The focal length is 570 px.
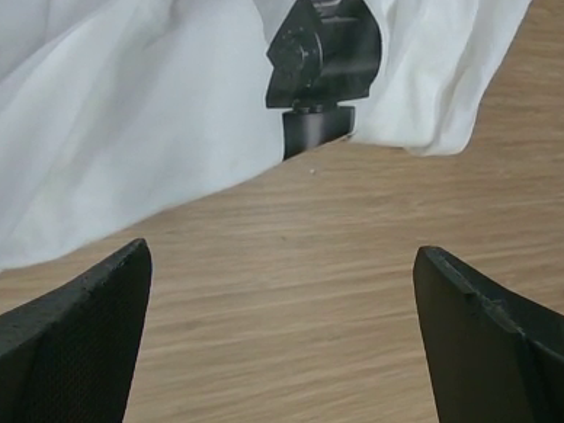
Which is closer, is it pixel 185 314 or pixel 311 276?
pixel 185 314

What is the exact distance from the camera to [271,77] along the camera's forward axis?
27.6cm

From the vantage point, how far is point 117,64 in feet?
0.85

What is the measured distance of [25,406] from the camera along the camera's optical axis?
81 millimetres

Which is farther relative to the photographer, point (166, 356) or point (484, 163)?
point (484, 163)

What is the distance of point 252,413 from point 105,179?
0.547 ft

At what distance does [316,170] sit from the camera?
13.10 inches

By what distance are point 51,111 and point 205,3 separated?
84 mm

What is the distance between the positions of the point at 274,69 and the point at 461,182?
170mm

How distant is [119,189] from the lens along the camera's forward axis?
26.4 cm

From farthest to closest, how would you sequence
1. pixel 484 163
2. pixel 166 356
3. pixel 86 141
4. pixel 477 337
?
pixel 484 163 > pixel 166 356 > pixel 86 141 > pixel 477 337

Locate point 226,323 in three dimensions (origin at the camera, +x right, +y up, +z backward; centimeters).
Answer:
(-3.1, -6.2, -32.4)

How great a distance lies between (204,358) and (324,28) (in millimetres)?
188

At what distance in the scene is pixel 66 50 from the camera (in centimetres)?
24.8

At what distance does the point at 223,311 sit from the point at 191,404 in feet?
0.18

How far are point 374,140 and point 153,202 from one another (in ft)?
0.43

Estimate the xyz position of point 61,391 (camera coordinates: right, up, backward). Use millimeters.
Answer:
(-35, -29, -94)

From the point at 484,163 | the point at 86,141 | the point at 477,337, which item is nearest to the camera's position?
the point at 477,337

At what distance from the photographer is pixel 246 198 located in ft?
1.04

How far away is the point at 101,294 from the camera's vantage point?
0.368ft

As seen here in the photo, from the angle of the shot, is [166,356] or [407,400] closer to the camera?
[166,356]

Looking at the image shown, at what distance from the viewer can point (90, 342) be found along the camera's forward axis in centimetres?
10.7

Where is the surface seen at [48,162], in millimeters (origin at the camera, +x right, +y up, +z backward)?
(-103, 22, -254)
